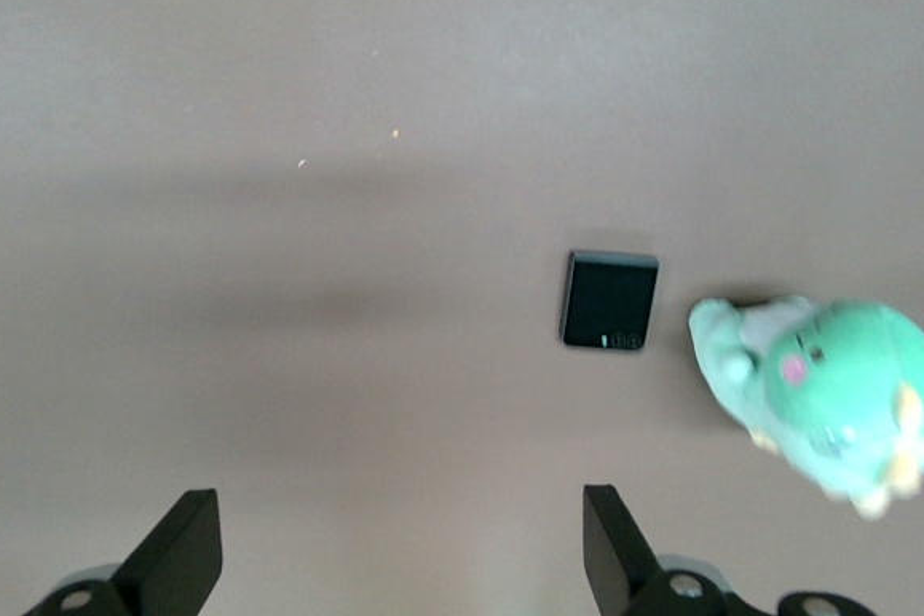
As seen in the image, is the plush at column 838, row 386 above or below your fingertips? above
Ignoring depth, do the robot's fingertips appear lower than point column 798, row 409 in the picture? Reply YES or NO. YES
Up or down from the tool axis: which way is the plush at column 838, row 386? down
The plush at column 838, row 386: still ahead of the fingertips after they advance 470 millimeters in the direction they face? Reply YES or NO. NO
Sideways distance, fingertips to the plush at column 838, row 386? right by 25.4 centimeters
